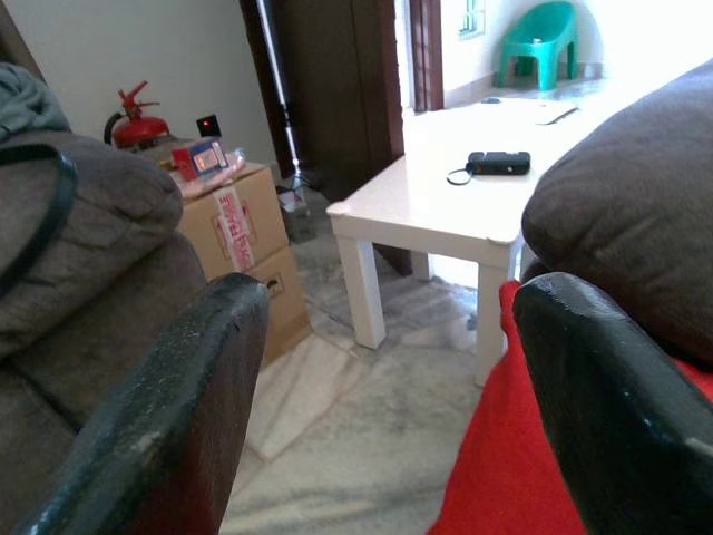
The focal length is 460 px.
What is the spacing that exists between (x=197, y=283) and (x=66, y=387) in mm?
193

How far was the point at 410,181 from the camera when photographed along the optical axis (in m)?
0.925

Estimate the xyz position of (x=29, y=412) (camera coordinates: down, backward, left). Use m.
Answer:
(0.162, -0.496, 0.363)

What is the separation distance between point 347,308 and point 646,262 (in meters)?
0.897

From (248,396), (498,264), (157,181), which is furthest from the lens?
(498,264)

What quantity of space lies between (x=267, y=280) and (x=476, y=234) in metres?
0.463

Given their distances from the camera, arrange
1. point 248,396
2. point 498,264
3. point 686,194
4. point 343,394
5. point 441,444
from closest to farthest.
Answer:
point 248,396 → point 686,194 → point 498,264 → point 441,444 → point 343,394

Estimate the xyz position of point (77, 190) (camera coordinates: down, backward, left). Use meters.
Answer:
(-0.080, -0.475, 0.297)

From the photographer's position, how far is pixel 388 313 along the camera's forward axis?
1125mm

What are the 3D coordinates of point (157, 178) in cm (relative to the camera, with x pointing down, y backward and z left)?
(-10.3, -53.2, 23.8)

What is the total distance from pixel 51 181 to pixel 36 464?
316mm

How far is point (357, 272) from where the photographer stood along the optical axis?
3.021 ft

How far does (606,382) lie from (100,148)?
2.101 ft

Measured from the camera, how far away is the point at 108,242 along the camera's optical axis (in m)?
0.481

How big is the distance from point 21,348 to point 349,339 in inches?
27.28

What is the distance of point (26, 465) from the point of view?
495 millimetres

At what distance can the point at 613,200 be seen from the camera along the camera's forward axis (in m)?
0.322

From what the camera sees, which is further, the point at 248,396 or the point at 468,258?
the point at 468,258

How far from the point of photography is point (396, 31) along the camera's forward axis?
36.80 inches

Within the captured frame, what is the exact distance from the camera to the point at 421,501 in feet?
2.429

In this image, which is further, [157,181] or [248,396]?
[157,181]

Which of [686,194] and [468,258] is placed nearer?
[686,194]

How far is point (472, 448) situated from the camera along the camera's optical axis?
36.4 cm
